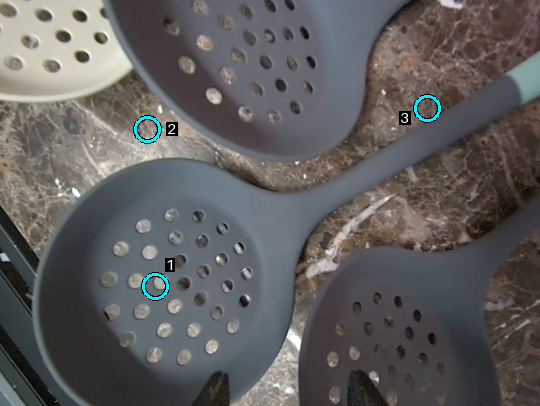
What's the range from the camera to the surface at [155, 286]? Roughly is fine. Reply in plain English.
Around 13cm.
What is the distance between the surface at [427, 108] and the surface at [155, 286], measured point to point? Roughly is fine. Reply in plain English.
Around 15cm, point to point.
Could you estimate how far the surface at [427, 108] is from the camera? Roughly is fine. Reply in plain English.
About 14cm.
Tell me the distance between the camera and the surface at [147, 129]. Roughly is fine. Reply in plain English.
Its depth is about 15cm.
